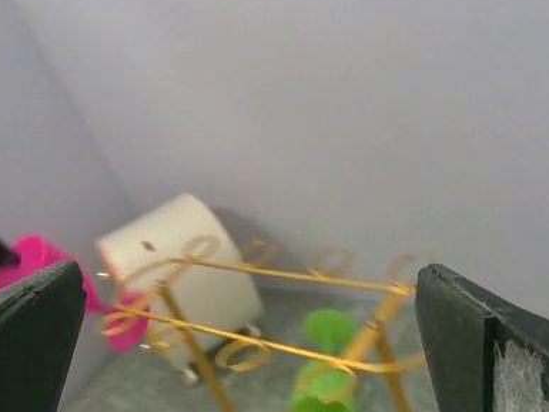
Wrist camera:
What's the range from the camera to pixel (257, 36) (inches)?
Its depth is about 28.8 inches.
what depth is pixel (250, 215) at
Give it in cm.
Looks like 95.9 centimetres.
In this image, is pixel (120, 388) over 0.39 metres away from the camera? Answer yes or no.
Yes.
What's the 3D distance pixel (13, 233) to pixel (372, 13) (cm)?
approx 67.7 centimetres
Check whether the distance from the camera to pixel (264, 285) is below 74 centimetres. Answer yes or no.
No.
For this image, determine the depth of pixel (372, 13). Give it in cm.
63.1 centimetres, roughly.
